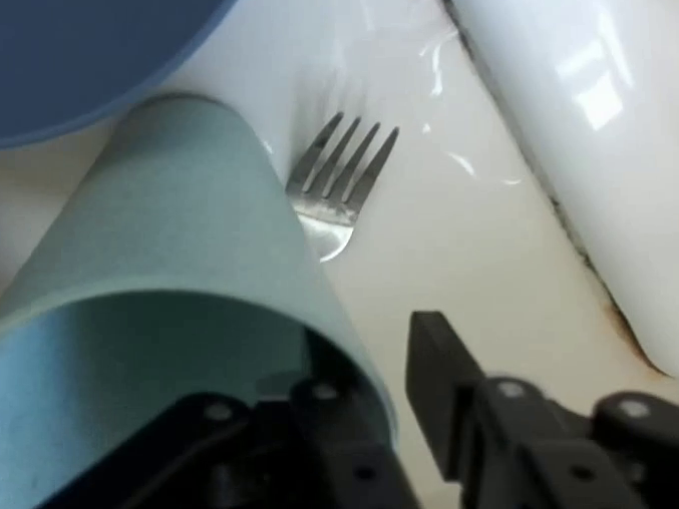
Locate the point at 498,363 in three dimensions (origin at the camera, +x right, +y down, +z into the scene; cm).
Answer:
(6.4, 4.5, 31.0)

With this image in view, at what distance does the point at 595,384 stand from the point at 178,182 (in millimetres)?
223

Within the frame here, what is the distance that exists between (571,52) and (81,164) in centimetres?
15.5

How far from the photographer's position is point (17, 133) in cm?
16.2

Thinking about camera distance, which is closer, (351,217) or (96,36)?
(96,36)

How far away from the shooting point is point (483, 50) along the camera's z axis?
23.0 cm

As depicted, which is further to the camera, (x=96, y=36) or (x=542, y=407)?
(x=96, y=36)

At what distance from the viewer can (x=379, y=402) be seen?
5.08 inches

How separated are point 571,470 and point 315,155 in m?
0.158

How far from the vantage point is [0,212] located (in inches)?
9.73

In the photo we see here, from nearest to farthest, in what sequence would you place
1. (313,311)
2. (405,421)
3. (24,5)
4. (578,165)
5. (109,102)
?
(313,311) → (109,102) → (24,5) → (578,165) → (405,421)

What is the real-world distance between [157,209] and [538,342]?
0.201 meters

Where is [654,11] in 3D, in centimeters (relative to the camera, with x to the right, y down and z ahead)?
(8.7, -6.8, 22.1)

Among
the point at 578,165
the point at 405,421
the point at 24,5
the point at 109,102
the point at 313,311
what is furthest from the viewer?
the point at 405,421

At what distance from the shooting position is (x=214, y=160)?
7.16 inches

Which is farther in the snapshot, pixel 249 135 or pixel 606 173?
pixel 606 173

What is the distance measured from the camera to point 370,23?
8.82 inches

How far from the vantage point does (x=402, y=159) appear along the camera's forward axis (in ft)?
0.824

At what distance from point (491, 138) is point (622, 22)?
0.049m

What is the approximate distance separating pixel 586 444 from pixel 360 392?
1.54 inches

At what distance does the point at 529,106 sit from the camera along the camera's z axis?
0.237 metres

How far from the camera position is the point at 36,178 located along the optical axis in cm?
24.0

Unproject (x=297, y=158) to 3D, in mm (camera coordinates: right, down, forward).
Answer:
(-14, -32, 247)
